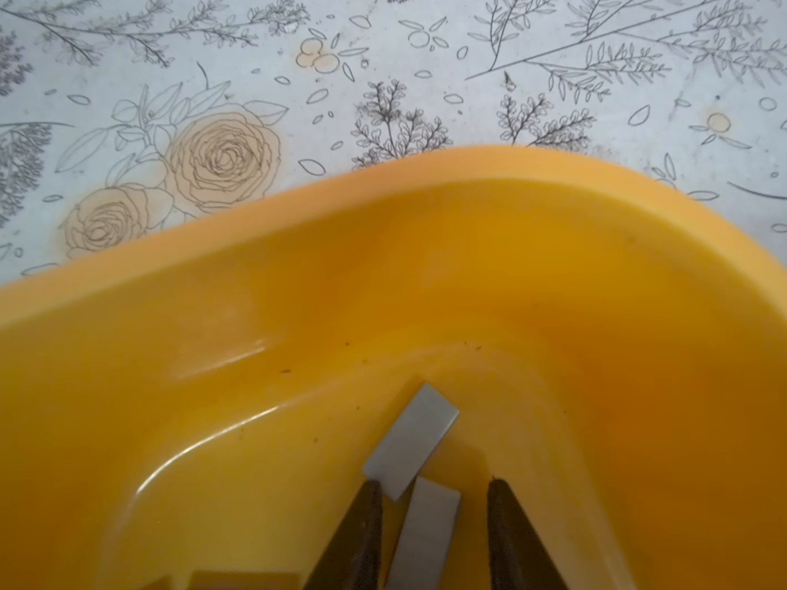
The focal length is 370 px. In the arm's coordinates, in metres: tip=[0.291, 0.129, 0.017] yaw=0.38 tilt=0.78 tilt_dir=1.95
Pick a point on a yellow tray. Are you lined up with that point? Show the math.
Yellow tray: at (314, 244)
Where the gripper would land if lowered straight down: (432, 501)
Error right in the image ~ -0.017 m
Error up in the image ~ 0.043 m
Image right, in the arm's axes = (cos(yaw), sin(yaw)) = (cos(0.38), sin(0.38)) = (0.929, 0.371)
Image up, in the arm's axes = (-sin(yaw), cos(yaw)) = (-0.371, 0.929)
Move = error right * image right + error up * image up = -0.017 * (0.929, 0.371) + 0.043 * (-0.371, 0.929) = (-0.032, 0.034) m
Goal = tip + move = (0.291, 0.129) + (-0.032, 0.034) = (0.259, 0.163) m
Distance to move = sqrt((-0.032)**2 + 0.034**2) = 0.047 m
Lined up (within 0.02 m)? 0.047 >= 0.02, so no
